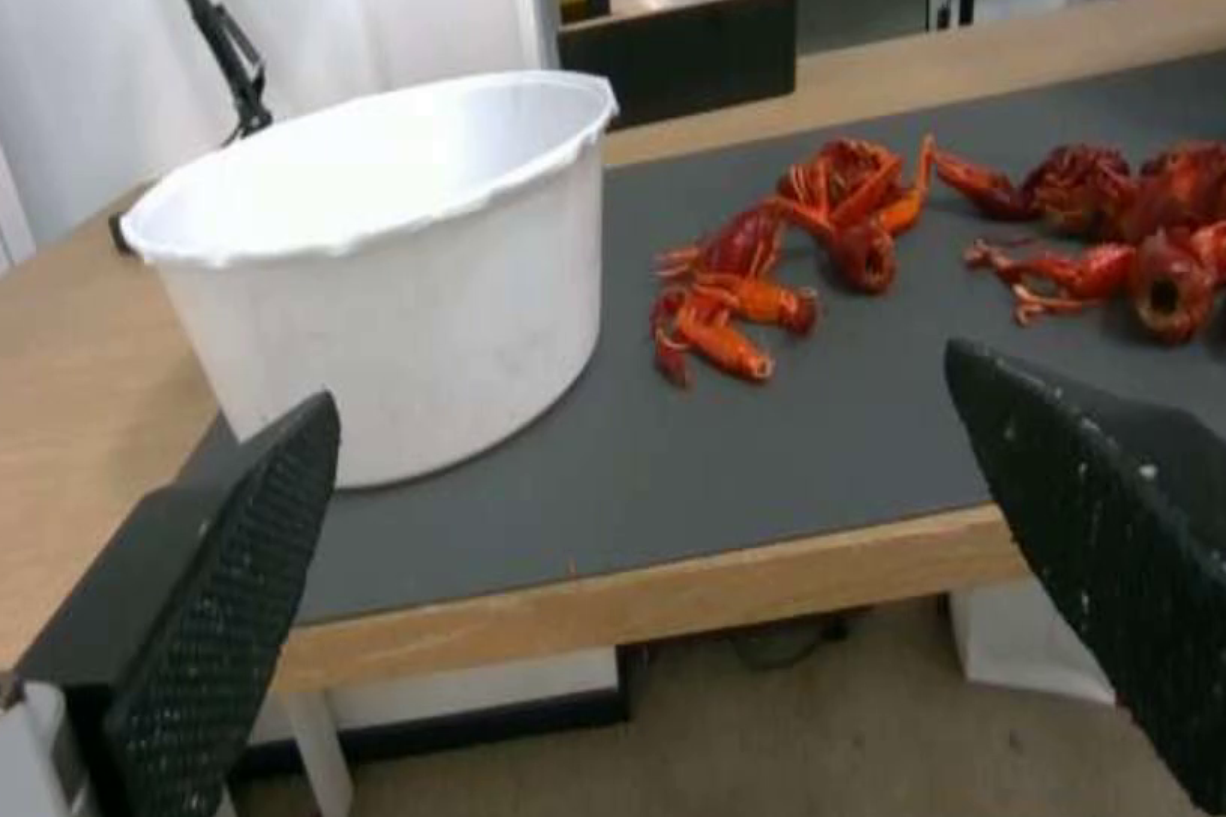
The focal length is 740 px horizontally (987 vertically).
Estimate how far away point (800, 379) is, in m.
0.323
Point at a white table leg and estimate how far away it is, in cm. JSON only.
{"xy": [314, 727], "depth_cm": 107.9}
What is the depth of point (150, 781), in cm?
6.7
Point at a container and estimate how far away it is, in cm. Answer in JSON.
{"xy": [389, 250], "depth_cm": 28.4}
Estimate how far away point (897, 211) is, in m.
0.418
